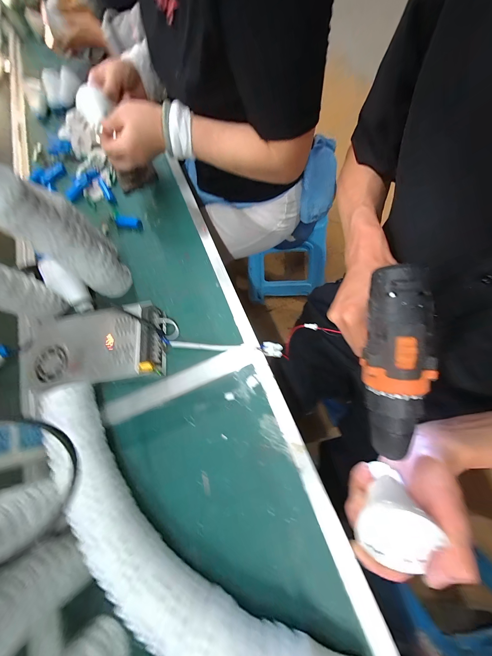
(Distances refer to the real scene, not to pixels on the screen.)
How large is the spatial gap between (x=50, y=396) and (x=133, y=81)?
57.4 centimetres

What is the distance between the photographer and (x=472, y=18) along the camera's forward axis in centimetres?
15.4

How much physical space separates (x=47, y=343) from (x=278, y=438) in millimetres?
403

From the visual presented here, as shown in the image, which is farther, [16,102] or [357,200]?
[16,102]

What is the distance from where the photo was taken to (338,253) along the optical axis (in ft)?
4.15

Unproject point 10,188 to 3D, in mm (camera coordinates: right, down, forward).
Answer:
(-266, -158, 258)

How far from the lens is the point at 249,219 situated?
2.018ft

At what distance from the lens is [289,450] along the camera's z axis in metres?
0.32

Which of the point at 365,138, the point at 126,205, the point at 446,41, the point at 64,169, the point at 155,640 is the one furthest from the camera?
the point at 64,169

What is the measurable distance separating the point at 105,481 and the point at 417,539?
13.93 inches

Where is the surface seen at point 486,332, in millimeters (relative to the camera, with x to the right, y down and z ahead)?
(242, 4, 230)

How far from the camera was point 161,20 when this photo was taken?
1.188 feet

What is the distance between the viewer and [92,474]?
0.977 ft

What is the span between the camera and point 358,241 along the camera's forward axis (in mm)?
286

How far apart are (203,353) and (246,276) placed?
858 mm

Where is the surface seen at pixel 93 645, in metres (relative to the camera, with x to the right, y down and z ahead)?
(-0.176, 0.365, 0.262)

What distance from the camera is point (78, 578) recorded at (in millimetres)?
289

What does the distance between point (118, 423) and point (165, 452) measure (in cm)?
9.3

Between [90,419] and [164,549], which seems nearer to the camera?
[164,549]

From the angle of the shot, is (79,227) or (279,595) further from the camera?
(79,227)

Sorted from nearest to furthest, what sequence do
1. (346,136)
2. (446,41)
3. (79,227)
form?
(446,41) → (79,227) → (346,136)

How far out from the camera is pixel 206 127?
1.245 feet

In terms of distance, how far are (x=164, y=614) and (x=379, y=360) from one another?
13.40 inches
